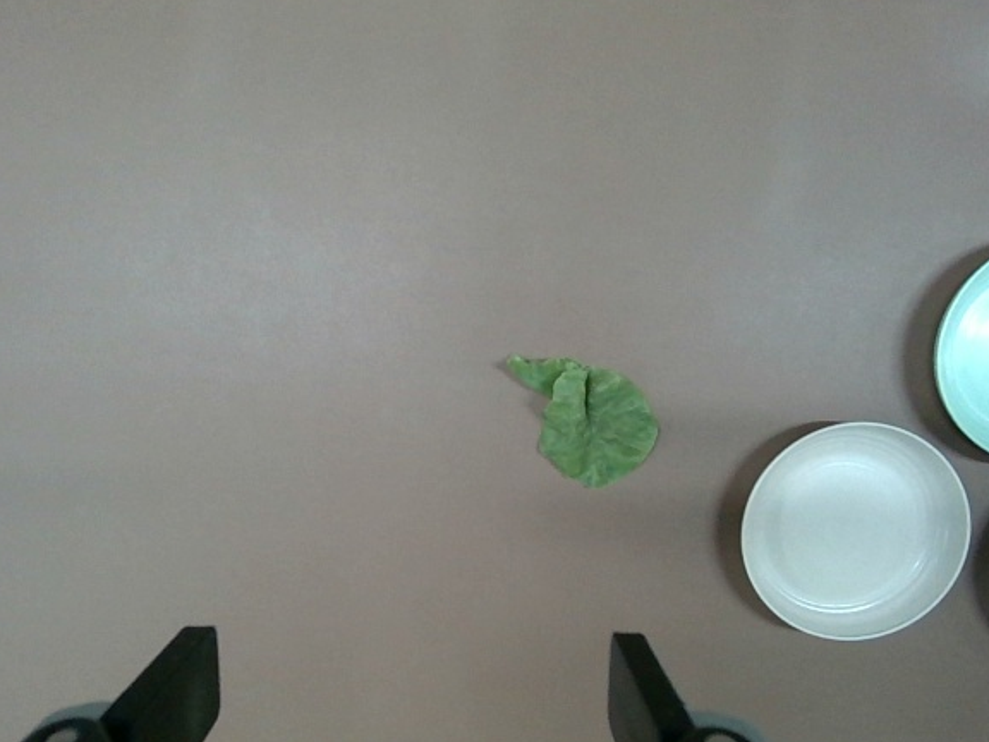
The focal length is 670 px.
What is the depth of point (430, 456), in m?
0.616
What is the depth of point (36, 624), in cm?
65.0
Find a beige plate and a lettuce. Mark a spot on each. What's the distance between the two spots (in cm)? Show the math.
Beige plate: pixel (855, 533), depth ≈ 60.0 cm
Lettuce: pixel (591, 418), depth ≈ 59.9 cm
Offset in the image plane ≈ 26.4 cm
Depth offset = 60.0 − 59.9 = 0.1 cm
Straight-line distance = √(offset in the image plane² + depth offset²) = √(26.4² + 0.1²) = 26.4 cm
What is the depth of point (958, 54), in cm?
56.1
